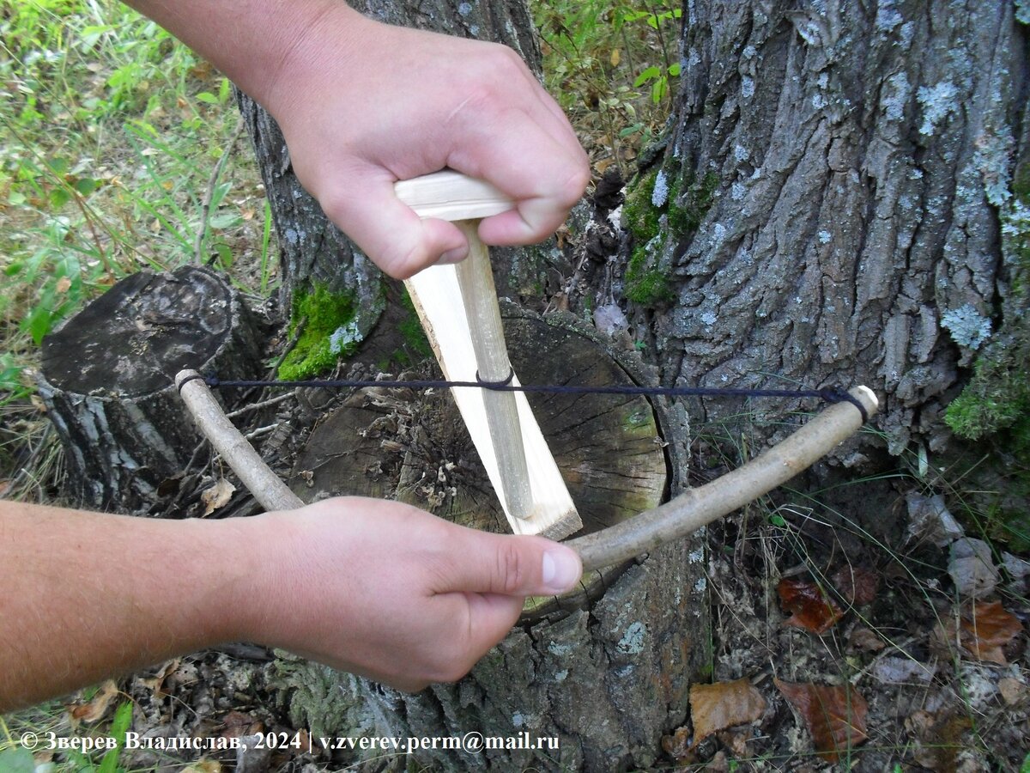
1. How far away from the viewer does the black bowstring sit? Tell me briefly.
Roughly 48.6 centimetres.
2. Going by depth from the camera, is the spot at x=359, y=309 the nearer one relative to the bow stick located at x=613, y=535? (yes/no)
no
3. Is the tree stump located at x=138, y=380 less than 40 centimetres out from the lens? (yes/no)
no
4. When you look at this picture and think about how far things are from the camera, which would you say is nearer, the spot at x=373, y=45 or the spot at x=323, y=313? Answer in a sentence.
It's the spot at x=373, y=45.
